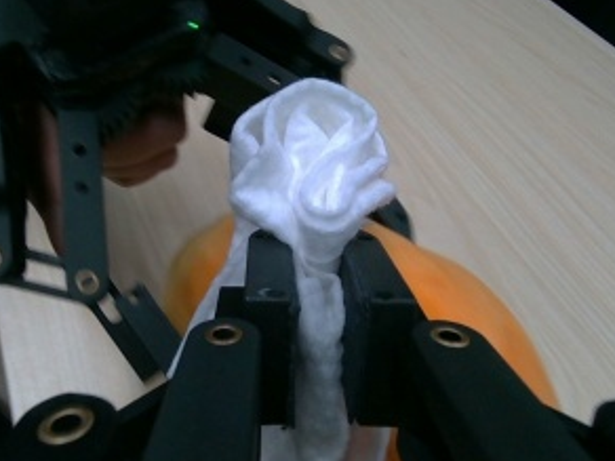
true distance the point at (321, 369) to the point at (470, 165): 29.0 cm
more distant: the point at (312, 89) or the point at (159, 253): the point at (159, 253)
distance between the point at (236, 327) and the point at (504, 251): 26.6 cm
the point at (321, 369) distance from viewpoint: 8.4 cm
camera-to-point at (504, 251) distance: 29.9 cm
